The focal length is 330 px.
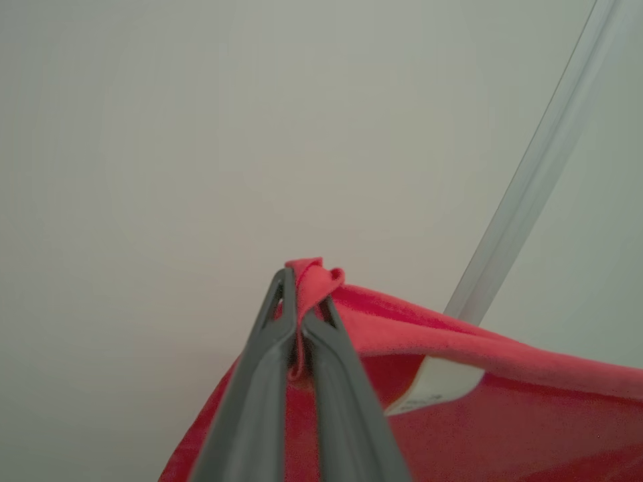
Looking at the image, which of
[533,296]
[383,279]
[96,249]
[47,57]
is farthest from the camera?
[533,296]

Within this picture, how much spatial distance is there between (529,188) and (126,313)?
41.3 cm

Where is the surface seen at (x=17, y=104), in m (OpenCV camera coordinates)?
(-0.196, -0.088, 0.193)

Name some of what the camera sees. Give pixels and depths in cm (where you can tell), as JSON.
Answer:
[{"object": "garment", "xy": [513, 415]}, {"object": "aluminium rail", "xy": [532, 180], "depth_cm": 36.6}]

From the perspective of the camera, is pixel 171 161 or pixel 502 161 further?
pixel 502 161

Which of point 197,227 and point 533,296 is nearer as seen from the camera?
point 197,227

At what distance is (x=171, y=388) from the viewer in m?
0.282

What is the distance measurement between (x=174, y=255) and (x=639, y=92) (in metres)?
0.550

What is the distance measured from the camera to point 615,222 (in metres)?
0.435

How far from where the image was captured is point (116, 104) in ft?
0.699

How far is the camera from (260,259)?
27.9 centimetres

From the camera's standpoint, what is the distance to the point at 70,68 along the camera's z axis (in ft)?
0.651

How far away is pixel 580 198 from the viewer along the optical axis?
0.402 meters

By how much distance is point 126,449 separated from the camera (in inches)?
11.07

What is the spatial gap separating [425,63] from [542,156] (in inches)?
7.02

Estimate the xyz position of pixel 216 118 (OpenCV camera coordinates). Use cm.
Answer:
(-7.8, -9.0, 23.8)

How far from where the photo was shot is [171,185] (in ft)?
0.785

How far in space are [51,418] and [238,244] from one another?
0.208 meters
